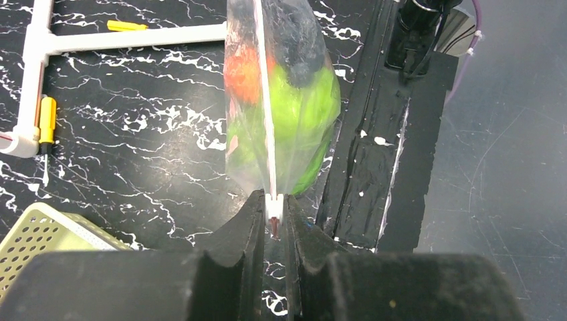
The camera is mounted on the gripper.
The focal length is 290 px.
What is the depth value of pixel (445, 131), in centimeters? 45.5
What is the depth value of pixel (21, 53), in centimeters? 52.0
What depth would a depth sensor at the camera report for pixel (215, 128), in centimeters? 47.2
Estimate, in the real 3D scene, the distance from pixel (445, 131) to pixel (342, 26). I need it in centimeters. 24.8
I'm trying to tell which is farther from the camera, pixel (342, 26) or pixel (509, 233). pixel (342, 26)
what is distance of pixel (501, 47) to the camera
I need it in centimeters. 48.3
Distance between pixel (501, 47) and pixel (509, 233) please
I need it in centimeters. 30.7
